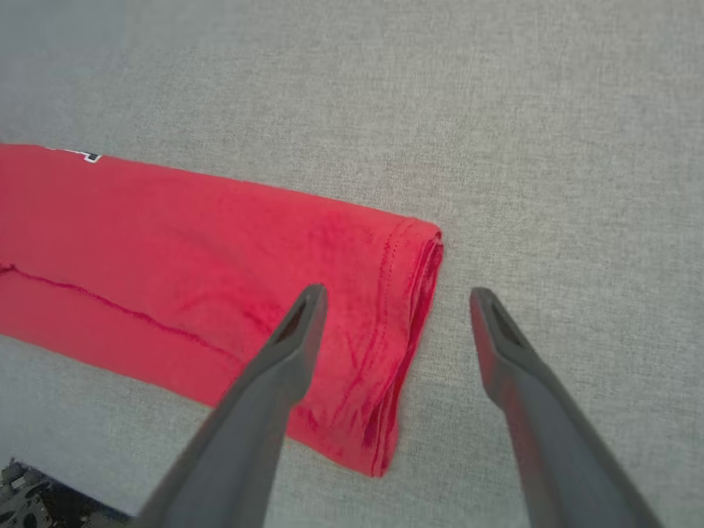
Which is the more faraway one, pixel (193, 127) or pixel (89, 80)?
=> Pixel (89, 80), it's more distant.
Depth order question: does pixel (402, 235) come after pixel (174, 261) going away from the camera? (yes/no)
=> No.
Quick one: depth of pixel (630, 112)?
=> Around 169 millimeters.
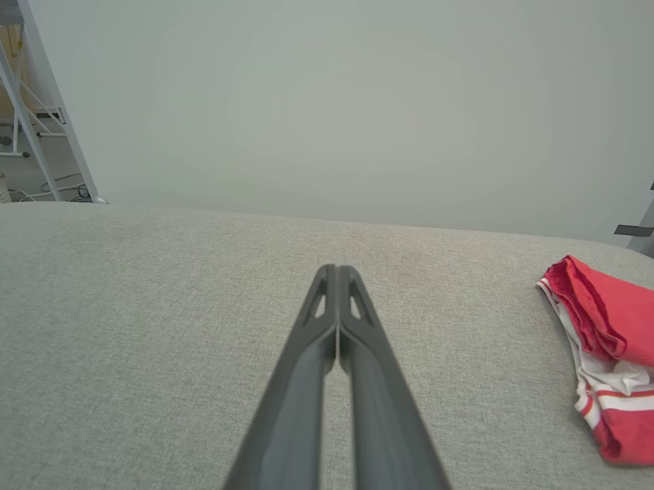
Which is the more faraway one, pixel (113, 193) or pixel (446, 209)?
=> Pixel (113, 193), it's more distant.
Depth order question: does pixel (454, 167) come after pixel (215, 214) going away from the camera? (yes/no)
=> Yes.
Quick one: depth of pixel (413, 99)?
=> Around 572 millimeters.
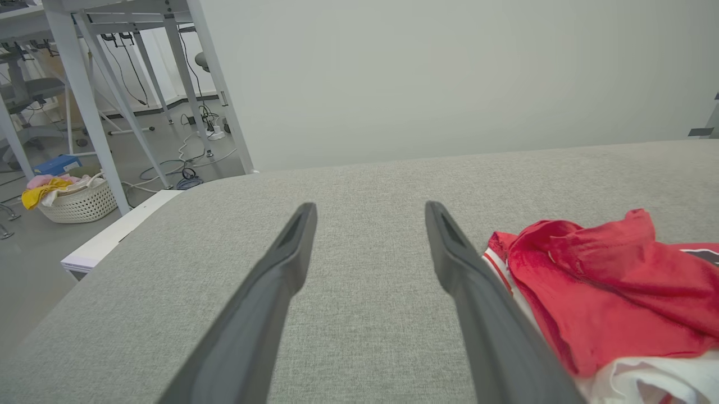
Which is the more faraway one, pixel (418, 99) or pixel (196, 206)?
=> Pixel (418, 99), it's more distant.
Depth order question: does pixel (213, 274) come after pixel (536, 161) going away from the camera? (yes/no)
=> No.
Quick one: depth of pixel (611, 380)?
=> Around 134 millimeters.
